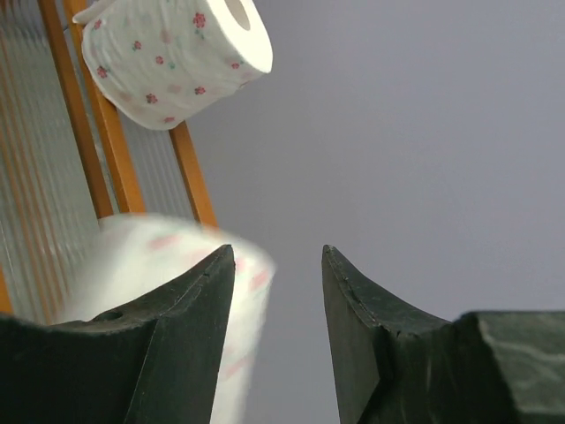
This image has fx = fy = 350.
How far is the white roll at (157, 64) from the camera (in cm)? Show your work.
Real span ≈ 14.4 cm
Edge pixels: (86, 64), (271, 64)
Span in the image = 271 − 86 = 185 px
Distance from the camera = focal length × real span ÷ span in the image = 350 × 14.4 ÷ 185 = 27.2 cm
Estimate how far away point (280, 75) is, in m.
0.475
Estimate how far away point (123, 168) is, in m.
0.276
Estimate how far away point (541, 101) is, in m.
0.370
